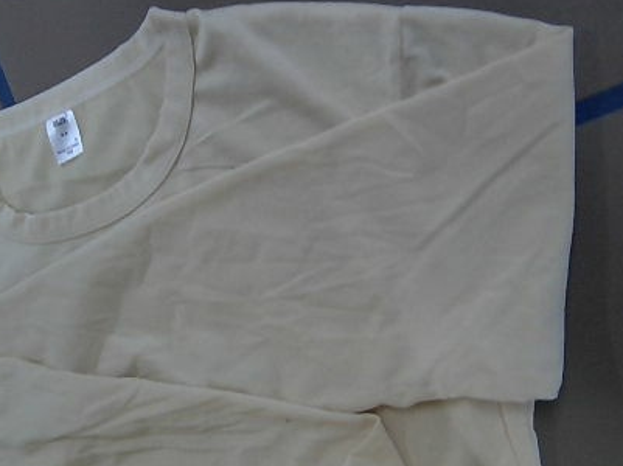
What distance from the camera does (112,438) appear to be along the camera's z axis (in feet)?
1.36

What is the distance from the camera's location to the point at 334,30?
337 mm

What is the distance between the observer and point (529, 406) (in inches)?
13.28

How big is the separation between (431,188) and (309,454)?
0.15 metres

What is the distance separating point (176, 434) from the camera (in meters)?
0.40

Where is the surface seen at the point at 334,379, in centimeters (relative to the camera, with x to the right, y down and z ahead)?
(1.2, 7.4, 36.4)

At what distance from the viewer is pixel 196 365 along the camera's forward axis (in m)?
0.39

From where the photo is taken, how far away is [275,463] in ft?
1.25

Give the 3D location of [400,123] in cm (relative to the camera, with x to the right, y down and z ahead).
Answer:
(4.1, -5.1, 33.7)

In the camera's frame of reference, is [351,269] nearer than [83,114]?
Yes

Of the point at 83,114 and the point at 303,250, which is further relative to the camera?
the point at 83,114

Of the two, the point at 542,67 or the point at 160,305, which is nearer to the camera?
the point at 542,67

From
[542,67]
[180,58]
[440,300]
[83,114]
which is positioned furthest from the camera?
[83,114]

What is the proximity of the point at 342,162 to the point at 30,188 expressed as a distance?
190mm

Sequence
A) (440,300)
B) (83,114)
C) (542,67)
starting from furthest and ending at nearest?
1. (83,114)
2. (440,300)
3. (542,67)

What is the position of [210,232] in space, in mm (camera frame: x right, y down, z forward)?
(-53, 0, 377)

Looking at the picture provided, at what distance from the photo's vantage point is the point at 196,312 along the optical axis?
15.20 inches

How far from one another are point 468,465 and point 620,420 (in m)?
0.07

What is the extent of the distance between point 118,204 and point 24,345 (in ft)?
0.36

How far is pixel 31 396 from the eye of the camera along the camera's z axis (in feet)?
1.41

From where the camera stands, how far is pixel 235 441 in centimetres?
38.8

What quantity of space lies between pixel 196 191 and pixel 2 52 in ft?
0.48

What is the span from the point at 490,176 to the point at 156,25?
0.612 feet
